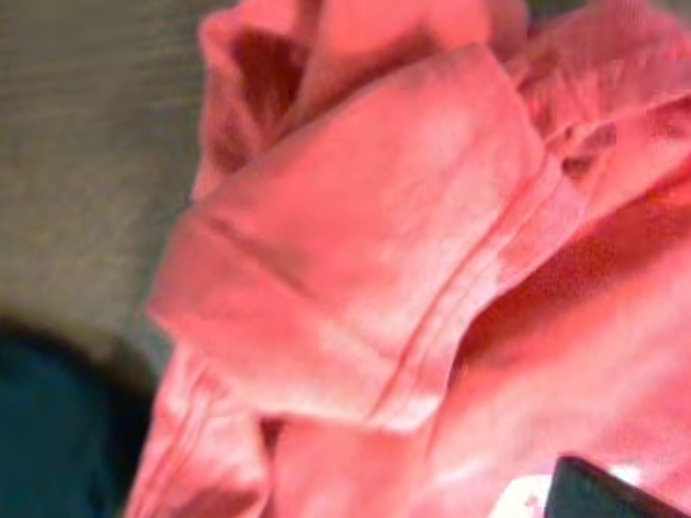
Q: Give me the depth of the surface at [393, 125]. I need it in mm. Answer in JSON.
A: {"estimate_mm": 151}
Q: Work out how far the surface at [570, 395] is from the camera's viewpoint. I need it in mm. Answer in JSON.
A: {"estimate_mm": 191}
Q: If I drew a straight line from the surface at [455, 300] to the surface at [570, 395], how long would it be? I need it in mm. Answer in JSON.
A: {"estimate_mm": 58}
